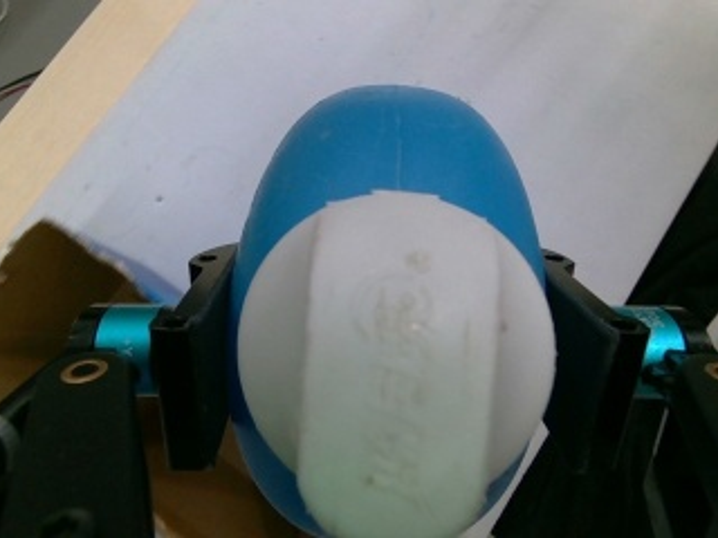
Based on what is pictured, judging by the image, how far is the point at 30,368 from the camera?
12.90 inches

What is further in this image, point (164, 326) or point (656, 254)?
point (656, 254)

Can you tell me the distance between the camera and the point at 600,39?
0.503m

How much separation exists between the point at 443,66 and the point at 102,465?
498 mm

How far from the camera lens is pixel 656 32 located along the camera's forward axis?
1.670 feet

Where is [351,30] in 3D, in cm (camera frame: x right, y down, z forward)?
(-0.8, -23.7, 48.2)

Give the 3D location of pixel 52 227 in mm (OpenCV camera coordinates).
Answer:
(-191, -26, 291)

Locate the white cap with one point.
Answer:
(396,359)

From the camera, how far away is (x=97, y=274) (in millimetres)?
374

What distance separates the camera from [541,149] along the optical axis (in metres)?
0.481

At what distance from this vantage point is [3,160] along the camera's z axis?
455 millimetres

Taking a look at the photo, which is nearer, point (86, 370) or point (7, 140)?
point (86, 370)

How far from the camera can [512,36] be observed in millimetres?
496

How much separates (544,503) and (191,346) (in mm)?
468

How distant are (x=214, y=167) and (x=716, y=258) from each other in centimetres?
47.6

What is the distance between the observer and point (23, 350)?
34.1cm

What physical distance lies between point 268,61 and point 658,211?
40.5 cm

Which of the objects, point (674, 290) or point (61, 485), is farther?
point (674, 290)
